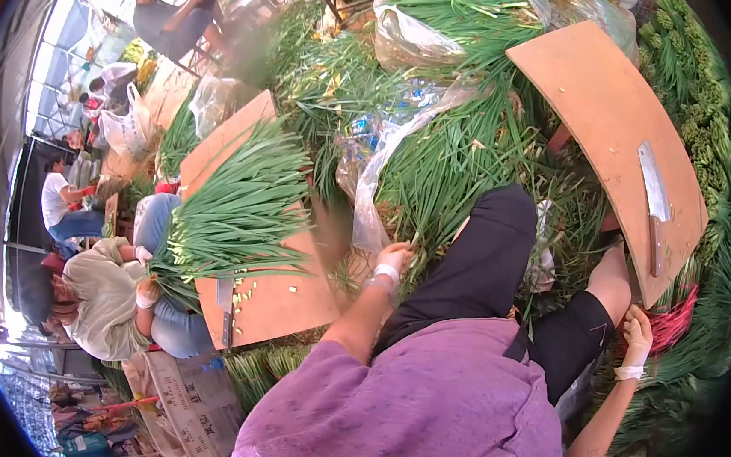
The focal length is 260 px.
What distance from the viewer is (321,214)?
2.939 feet

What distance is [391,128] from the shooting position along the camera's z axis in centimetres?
73.7

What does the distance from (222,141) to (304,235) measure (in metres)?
0.43

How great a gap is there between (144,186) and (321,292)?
6.078ft

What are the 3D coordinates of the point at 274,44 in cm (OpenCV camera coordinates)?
(-49.1, -98.7, 110.1)

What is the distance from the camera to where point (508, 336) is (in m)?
0.35

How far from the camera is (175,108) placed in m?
1.58

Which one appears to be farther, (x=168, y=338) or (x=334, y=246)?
(x=334, y=246)

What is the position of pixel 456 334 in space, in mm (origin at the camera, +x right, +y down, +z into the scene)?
(142, 167, 371)

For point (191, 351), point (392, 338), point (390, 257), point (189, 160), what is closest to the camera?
point (392, 338)

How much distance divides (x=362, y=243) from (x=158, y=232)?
0.83 metres

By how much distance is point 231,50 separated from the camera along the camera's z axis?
138.0 centimetres

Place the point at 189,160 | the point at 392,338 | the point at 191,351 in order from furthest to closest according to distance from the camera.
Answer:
the point at 189,160 > the point at 191,351 > the point at 392,338

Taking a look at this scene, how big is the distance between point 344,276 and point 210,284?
1.553 feet

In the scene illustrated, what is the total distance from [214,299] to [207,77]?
0.90 meters

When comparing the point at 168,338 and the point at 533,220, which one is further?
the point at 168,338

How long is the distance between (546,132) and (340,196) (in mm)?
784

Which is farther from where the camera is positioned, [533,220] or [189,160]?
[189,160]

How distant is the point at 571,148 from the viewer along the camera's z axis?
1.886 feet

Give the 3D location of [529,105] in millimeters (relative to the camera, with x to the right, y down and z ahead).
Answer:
(514, -373, 635)

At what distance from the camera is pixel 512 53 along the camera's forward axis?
17.16 inches

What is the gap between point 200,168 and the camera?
26.54 inches

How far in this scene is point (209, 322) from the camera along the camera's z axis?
61.4 cm
